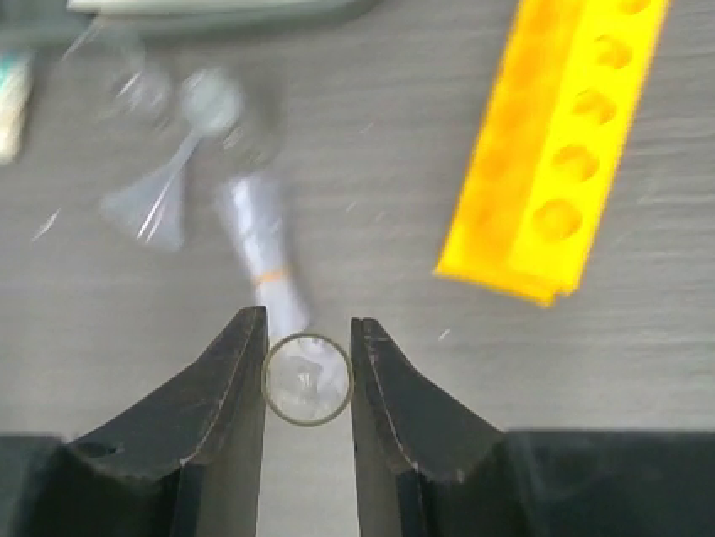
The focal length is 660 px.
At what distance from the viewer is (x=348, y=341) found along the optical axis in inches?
17.82

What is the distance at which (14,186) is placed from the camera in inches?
19.63

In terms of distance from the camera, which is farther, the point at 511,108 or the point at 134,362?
the point at 134,362

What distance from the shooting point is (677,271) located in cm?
42.9

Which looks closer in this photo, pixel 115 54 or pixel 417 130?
pixel 417 130

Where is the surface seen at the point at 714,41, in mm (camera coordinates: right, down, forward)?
(233, -149, 439)

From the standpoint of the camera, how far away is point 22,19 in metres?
0.501

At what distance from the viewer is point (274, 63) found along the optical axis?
47.9 cm

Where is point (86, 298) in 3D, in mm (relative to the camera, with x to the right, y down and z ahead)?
(-202, 22, 482)

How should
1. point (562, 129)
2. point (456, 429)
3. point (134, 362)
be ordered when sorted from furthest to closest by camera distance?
1. point (134, 362)
2. point (562, 129)
3. point (456, 429)

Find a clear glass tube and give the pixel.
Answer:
(309, 379)

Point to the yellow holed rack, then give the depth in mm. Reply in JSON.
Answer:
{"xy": [579, 103], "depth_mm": 361}

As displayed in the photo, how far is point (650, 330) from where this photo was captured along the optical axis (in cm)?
42.8

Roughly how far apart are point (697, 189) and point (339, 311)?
0.244m

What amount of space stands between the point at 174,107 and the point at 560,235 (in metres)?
0.297

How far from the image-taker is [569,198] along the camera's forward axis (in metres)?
0.353

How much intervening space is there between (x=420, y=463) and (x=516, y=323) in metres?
0.384

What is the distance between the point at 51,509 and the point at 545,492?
2.9 cm

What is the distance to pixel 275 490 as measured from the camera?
45.0 centimetres
